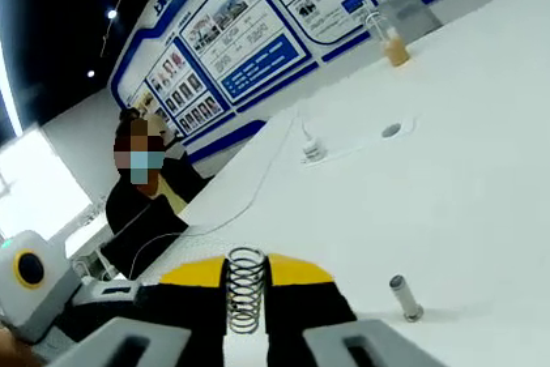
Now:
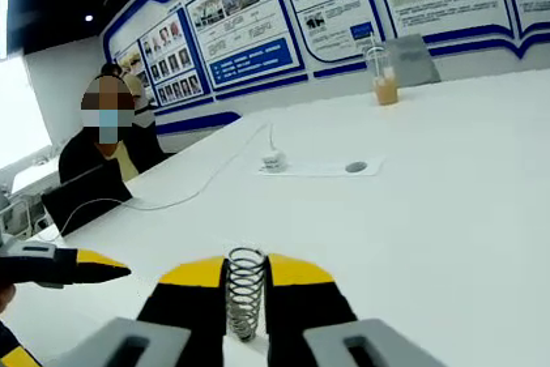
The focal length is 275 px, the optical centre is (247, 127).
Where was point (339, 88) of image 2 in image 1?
[350, 64]
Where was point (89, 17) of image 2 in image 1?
[91, 73]
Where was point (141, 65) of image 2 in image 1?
[156, 103]
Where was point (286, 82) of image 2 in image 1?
[299, 75]
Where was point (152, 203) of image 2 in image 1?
[209, 225]
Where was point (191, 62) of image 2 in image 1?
[202, 84]
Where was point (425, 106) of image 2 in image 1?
[436, 53]
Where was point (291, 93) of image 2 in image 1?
[307, 83]
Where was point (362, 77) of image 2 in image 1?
[369, 47]
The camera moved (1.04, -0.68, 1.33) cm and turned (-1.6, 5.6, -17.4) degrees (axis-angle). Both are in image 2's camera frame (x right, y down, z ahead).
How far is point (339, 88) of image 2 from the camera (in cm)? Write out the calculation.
In image 1: (350, 64)
Lens distortion: too large to triangulate
Estimated depth ≈ 222.8 cm
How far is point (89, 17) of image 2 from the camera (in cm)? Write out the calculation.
In image 1: (91, 73)
Lens distortion: too large to triangulate
Estimated depth ≈ 364.9 cm
